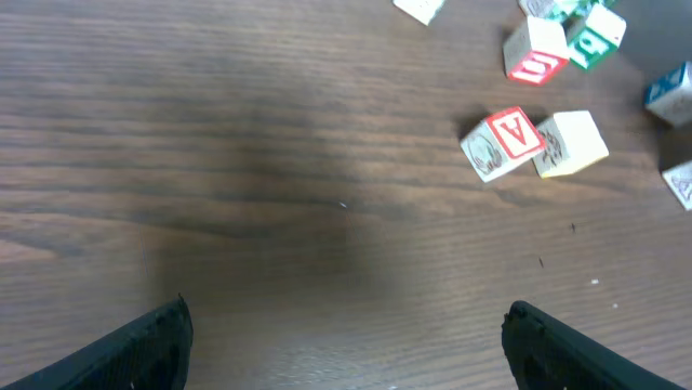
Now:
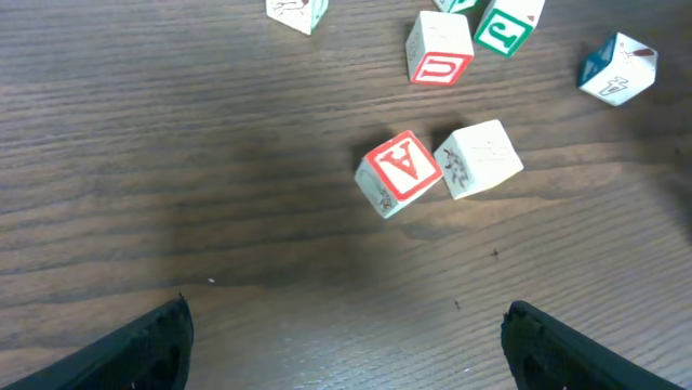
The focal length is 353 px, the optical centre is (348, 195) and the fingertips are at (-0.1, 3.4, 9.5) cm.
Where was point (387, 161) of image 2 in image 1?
[502, 127]
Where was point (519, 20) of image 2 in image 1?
[605, 38]
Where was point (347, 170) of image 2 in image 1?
[454, 137]
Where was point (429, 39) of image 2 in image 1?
[534, 40]
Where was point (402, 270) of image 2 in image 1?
[496, 225]
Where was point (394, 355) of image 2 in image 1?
[488, 293]
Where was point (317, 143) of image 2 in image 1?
[429, 111]
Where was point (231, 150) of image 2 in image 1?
[362, 103]
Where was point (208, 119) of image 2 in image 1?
[343, 76]
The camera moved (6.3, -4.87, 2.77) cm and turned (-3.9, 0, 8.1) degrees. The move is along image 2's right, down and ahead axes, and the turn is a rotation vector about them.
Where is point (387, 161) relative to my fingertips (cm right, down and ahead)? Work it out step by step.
In image 1: (502, 127)
Lens distortion: small
With the camera's turn undone = (502, 127) rotated by (3.9, 0, -8.1) degrees = (492, 80)
Shift in x = 492 - 387 = 105 px
Pixels from centre = 492 - 348 = 144 px
Depth = (focal length × move right - pixels from centre × move ahead) / shift = (353 × 6.3 - 144 × 2.77) / 105 = (2223.9 - 398.88) / 105 = 1825.02 / 105 = 17.4 cm
Right of the camera = (x - centre x) × depth / focal length = (387 - 348) × 17.4 / 353 = 1.9 cm
Down from the camera = (y - centre y) × depth / focal length = (161 - 195) × 17.4 / 353 = -1.7 cm
From the fingertips = (right, down, depth) - fingertips = (1.9, -1.7, 17.4) - (-0.1, 3.4, 9.5) = (2.0, -5.1, 7.9) cm
If I closed now, would that point be between the fingertips? no
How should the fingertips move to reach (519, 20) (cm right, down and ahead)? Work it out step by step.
In image 1: (605, 38)
Lens distortion: small
With the camera's turn undone = (605, 38) rotated by (3.9, 0, -8.1) degrees = (587, -28)
Shift in x = 587 - 519 = 68 px
Pixels from centre = 587 - 348 = 239 px
Depth = (focal length × move right - pixels from centre × move ahead) / shift = (353 × 6.3 - 239 × 2.77) / 68 = (2223.9 - 662.03) / 68 = 1561.87 / 68 = 23.0 cm
Right of the camera ≈ 11.2 cm
Down from the camera ≈ -11.7 cm
From the fingertips = (right, down, depth) - fingertips = (11.2, -11.7, 23.0) - (-0.1, 3.4, 9.5) = (11.3, -15.1, 13.5) cm
If I closed now, would that point be between the fingertips? no
